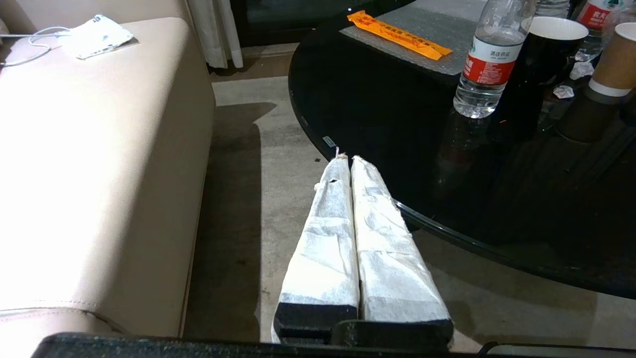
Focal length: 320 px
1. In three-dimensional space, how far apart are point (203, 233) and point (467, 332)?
Measured in 3D, the distance from point (203, 233) to point (467, 332) is 69.8 cm.
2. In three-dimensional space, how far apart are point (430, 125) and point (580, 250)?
Measured in 3D, the distance from point (430, 125) to point (580, 250) is 25.2 cm.
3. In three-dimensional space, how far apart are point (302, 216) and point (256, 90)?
Measured in 3D, the distance from point (302, 216) to point (256, 90) is 71.9 cm.
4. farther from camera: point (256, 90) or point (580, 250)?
Depth comparison of point (256, 90) and point (580, 250): the farther is point (256, 90).
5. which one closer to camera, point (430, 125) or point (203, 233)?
In the comparison between point (430, 125) and point (203, 233), the closer to the camera is point (430, 125).
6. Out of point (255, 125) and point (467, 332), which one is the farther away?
From the camera's viewpoint, the farther of point (255, 125) and point (467, 332) is point (255, 125).
